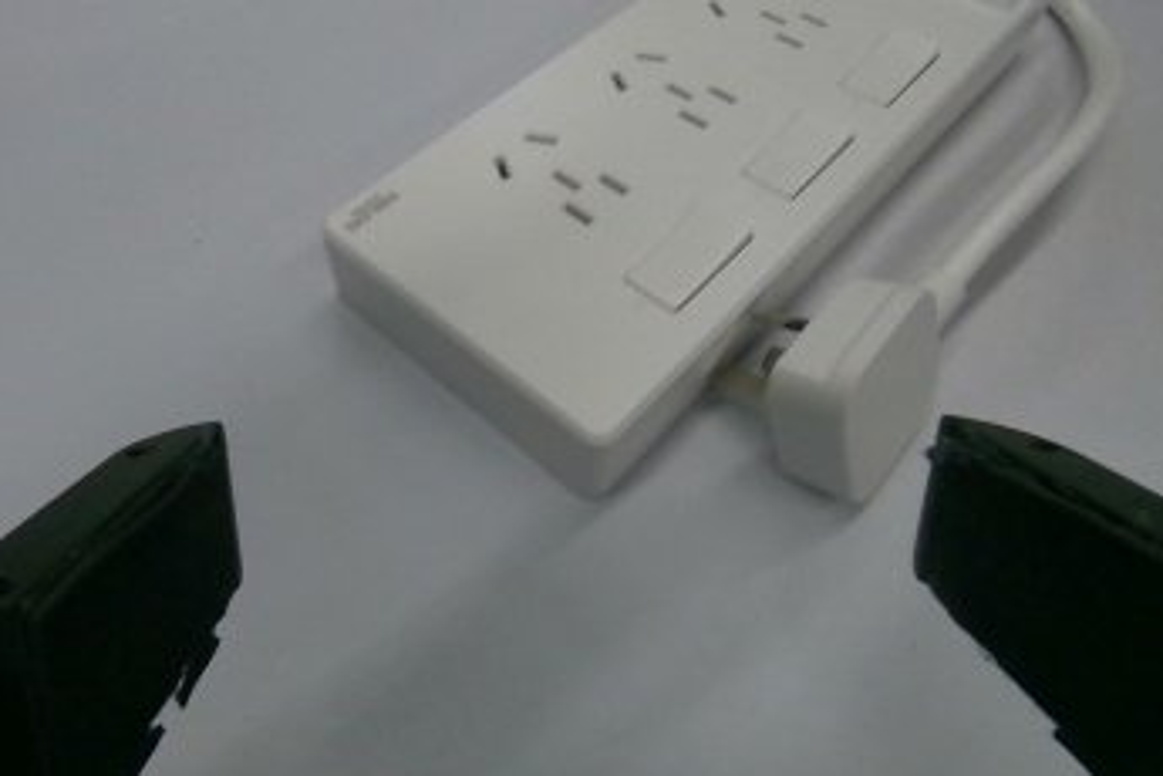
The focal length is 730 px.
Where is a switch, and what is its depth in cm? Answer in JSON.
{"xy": [814, 140], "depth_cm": 17.7}
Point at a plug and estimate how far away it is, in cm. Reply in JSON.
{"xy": [854, 376], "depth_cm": 13.0}
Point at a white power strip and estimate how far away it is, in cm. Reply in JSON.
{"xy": [571, 254], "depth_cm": 16.1}
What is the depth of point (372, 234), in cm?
16.6
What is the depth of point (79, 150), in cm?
22.2
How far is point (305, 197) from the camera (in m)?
0.208
